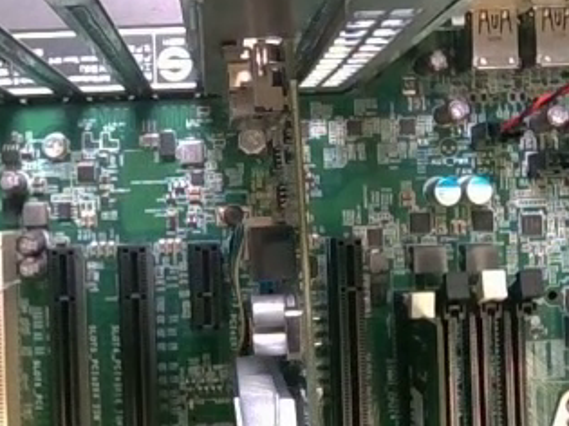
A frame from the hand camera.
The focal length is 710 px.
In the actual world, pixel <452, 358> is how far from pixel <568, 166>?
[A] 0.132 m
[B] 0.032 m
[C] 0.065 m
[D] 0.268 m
C

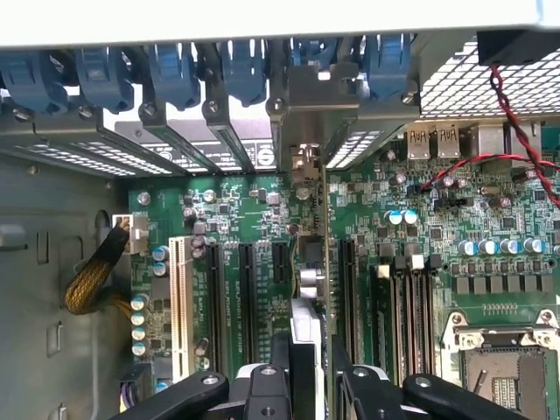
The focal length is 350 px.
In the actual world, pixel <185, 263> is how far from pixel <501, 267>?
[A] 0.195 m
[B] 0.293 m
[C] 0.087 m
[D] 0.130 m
A

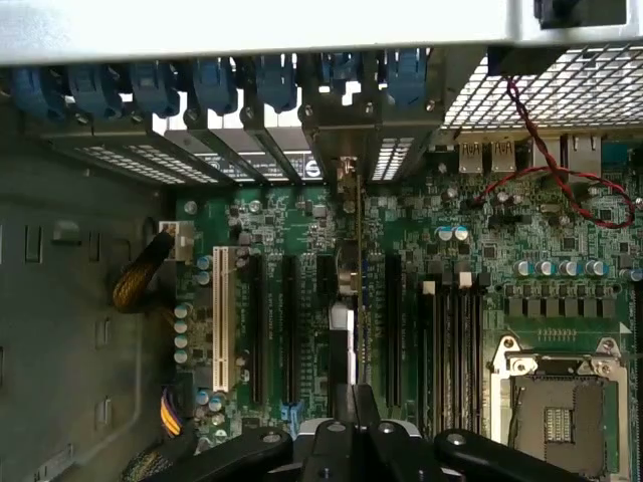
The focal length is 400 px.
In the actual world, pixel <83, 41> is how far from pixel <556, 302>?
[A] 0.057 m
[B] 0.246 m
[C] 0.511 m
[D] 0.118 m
B

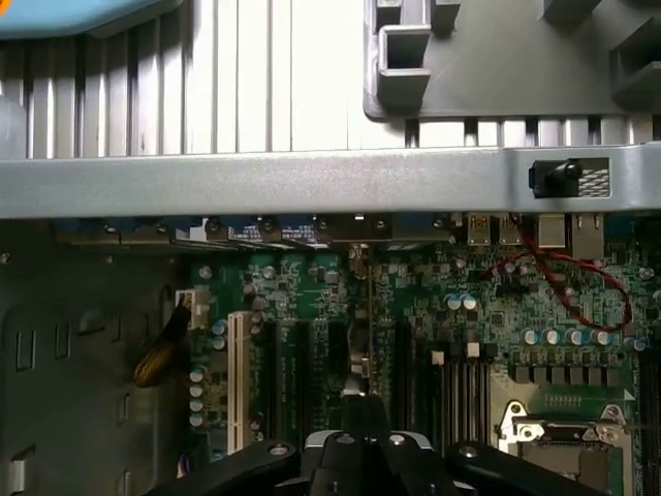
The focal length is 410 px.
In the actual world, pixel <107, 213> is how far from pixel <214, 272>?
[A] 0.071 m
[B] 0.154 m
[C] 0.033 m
B

